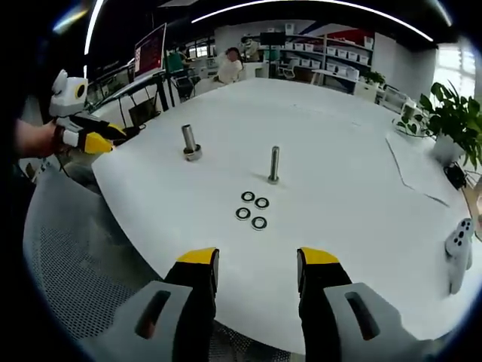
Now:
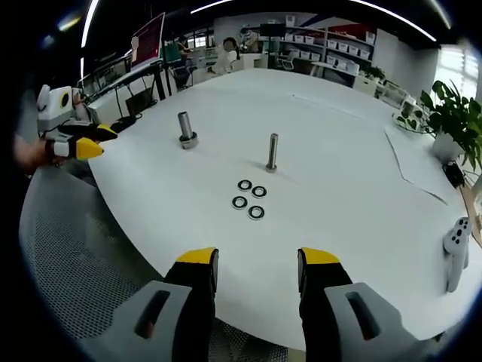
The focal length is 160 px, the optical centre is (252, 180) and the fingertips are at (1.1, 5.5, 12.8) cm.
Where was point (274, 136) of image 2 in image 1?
[276, 149]
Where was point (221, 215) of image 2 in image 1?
[224, 225]
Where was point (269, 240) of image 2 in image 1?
[272, 248]
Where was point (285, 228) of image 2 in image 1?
[287, 237]
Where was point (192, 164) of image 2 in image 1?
[195, 175]
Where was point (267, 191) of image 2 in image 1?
[270, 203]
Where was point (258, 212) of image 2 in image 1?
[261, 222]
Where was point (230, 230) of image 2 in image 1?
[233, 239]
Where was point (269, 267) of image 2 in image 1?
[271, 273]
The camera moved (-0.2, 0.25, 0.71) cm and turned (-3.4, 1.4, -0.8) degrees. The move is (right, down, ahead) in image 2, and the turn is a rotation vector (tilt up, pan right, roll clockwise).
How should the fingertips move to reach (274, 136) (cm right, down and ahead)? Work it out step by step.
Match in image 1: (276, 149)
Lens distortion: small
With the camera's turn undone = (276, 149) rotated by (3.4, -1.4, 0.8) degrees = (273, 139)
Disparity in y = 139 − 136 = 3 px, too small to triangulate
Depth ≈ 19.3 cm
Right of the camera ≈ 2.8 cm
Down from the camera ≈ -5.4 cm
Offset = (right, down, depth) − fingertips = (2.8, -5.4, 19.3) − (1.1, 5.5, 12.8) = (1.7, -10.9, 6.5) cm
If I closed now, would that point be between the fingertips? no
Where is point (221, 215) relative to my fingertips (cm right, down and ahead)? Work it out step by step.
Match in image 1: (224, 225)
Lens distortion: small
With the camera's turn undone = (224, 225) rotated by (3.4, -1.4, 0.8) degrees = (220, 215)
Disparity in x = 220 − 221 = -1 px, too small to triangulate
Depth ≈ 18.7 cm
Right of the camera ≈ -3.8 cm
Down from the camera ≈ 4.2 cm
Offset = (right, down, depth) − fingertips = (-3.8, 4.2, 18.7) − (1.1, 5.5, 12.8) = (-4.9, -1.3, 5.9) cm
If I closed now, would that point be between the fingertips? no
